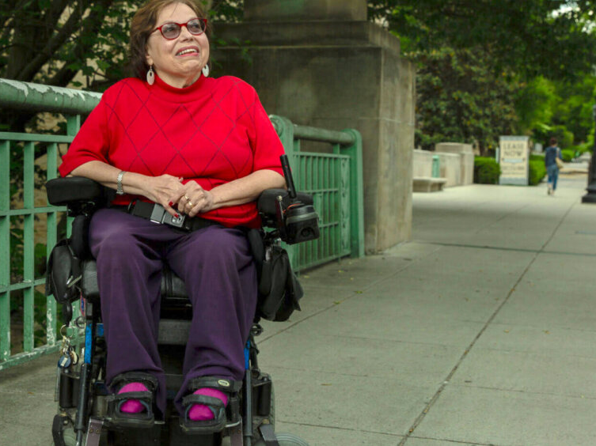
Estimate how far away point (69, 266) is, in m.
2.873
